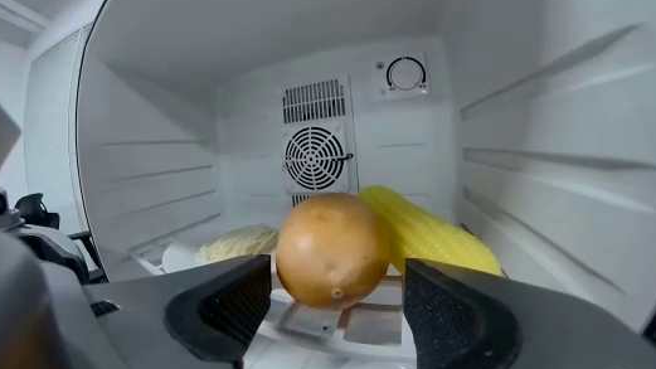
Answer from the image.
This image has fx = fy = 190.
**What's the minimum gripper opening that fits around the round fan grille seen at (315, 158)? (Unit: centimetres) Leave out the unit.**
8.1

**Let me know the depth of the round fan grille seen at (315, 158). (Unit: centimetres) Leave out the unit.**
23.4

